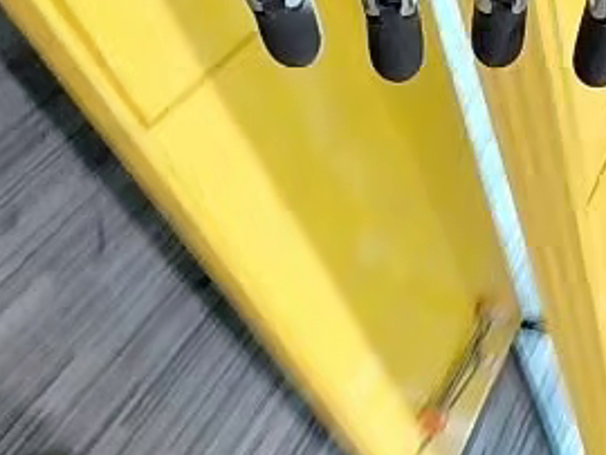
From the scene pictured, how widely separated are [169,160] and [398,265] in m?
0.360

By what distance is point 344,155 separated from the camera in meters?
0.731

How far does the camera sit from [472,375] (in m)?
1.044

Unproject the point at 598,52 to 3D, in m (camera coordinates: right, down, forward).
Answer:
(0.068, -0.041, 0.154)

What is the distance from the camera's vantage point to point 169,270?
844 mm

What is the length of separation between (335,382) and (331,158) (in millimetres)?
252

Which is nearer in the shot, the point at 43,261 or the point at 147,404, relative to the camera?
the point at 43,261

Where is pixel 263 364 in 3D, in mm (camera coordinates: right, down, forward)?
(-49, 184, 975)

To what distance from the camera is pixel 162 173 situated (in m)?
0.568

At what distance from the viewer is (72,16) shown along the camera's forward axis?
49.2 centimetres

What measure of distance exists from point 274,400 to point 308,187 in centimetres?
42.0

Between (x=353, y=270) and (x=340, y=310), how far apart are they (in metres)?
0.046

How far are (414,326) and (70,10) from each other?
1.845 ft

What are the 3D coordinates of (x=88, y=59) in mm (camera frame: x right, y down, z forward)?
(-139, -113, 505)

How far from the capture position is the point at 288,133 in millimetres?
662

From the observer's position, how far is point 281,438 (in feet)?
3.358

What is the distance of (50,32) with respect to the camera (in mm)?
491

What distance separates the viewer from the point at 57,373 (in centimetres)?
76.4

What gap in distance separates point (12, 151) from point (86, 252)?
0.123 meters

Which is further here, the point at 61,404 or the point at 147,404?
the point at 147,404
